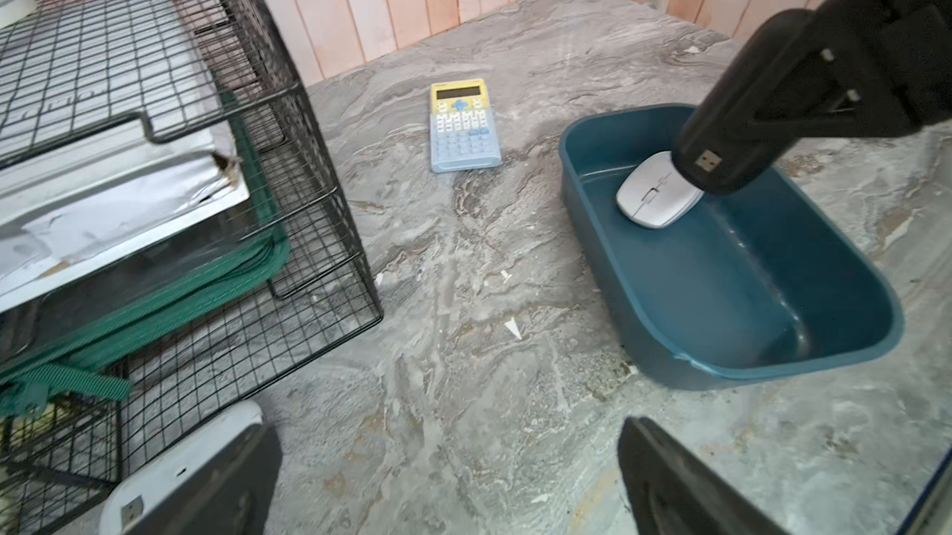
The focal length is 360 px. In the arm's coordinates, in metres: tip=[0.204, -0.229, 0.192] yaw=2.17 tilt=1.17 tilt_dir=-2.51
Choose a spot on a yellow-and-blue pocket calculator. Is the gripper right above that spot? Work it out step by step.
Yellow-and-blue pocket calculator: pixel (464, 126)
Going straight down, the gripper lands at: (476, 502)
Error right in the image ≈ 0.005 m, ignoring height (the point only appears left of the landing spot because of the viewpoint)
Error up in the image ≈ 0.349 m
Image right, in the arm's axes = (cos(yaw), sin(yaw)) = (cos(2.17), sin(2.17)) = (-0.564, 0.826)
Image up, in the arm's axes = (-sin(yaw), cos(yaw)) = (-0.826, -0.564)
Move = error right · image right + error up · image up = 0.005 · (-0.564, 0.826) + 0.349 · (-0.826, -0.564) = (-0.291, -0.193) m
Goal = tip + move = (0.204, -0.229) + (-0.291, -0.193) = (-0.087, -0.422) m
Length of the move = √((-0.291)² + (-0.193)²) = 0.349 m
Lined up (within 0.02 m)? 0.349 ≥ 0.02, so no
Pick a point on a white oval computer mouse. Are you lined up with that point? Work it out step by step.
White oval computer mouse: pixel (648, 199)
Going straight down, the gripper lands at: (476, 502)
Error right in the image ≈ 0.175 m
Error up in the image ≈ 0.216 m
Image right, in the arm's axes = (cos(yaw), sin(yaw)) = (cos(2.17), sin(2.17)) = (-0.564, 0.826)
Image up, in the arm's axes = (-sin(yaw), cos(yaw)) = (-0.826, -0.564)
Move = error right · image right + error up · image up = 0.175 · (-0.564, 0.826) + 0.216 · (-0.826, -0.564) = (-0.277, 0.023) m
Goal = tip + move = (0.204, -0.229) + (-0.277, 0.023) = (-0.073, -0.206) m
Length of the move = √((-0.277)² + 0.023²) = 0.278 m
Lined up (within 0.02 m)? 0.278 ≥ 0.02, so no
